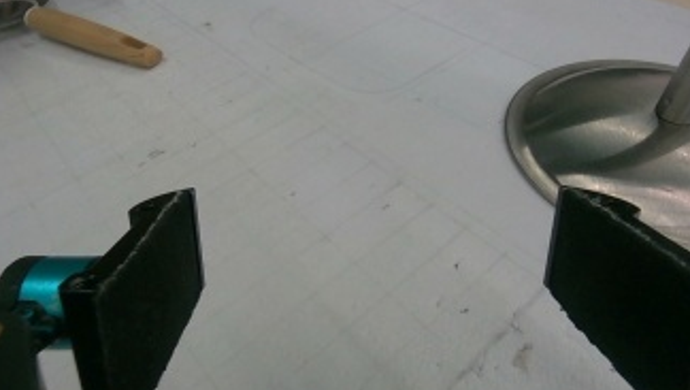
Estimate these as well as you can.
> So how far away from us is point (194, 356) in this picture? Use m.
Roughly 0.165 m.
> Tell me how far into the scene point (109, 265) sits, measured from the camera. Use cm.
6.9 cm.
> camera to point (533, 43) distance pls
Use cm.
About 30.4 cm.
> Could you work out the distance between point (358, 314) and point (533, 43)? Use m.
That's roughly 0.225 m.
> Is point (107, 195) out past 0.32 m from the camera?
No.
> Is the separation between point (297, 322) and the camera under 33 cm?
Yes.
